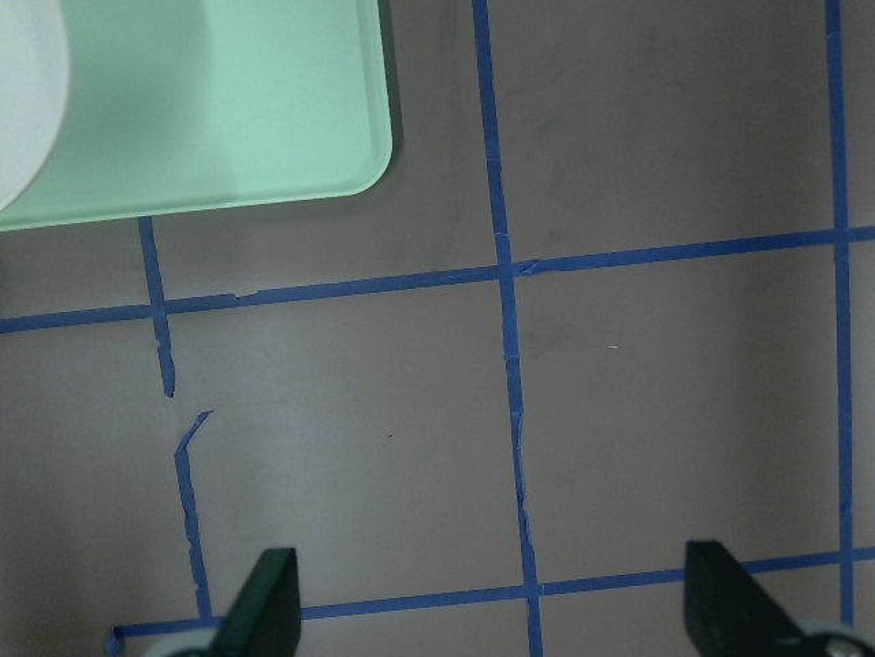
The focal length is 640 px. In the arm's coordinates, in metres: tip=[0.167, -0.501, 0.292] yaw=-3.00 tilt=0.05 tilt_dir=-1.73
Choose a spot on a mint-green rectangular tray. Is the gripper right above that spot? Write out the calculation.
Mint-green rectangular tray: at (211, 103)
Spot straight below the gripper: (455, 387)
Offset right in the picture: about -0.159 m
Offset up in the picture: about 0.197 m
Picture right, in the arm's axes = (cos(yaw), sin(yaw)) = (cos(-3.00), sin(-3.00)) = (-0.990, -0.141)
Picture up, in the arm's axes = (-sin(yaw), cos(yaw)) = (0.141, -0.990)
Move = offset right * picture right + offset up * picture up = -0.159 * (-0.990, -0.141) + 0.197 * (0.141, -0.990) = (0.185, -0.173) m
Goal = tip + move = (0.167, -0.501) + (0.185, -0.173) = (0.352, -0.674) m
Distance to move = sqrt(0.185^2 + (-0.173)^2) = 0.253 m
Lined up (within 0.02 m)? 0.253 >= 0.02, so no
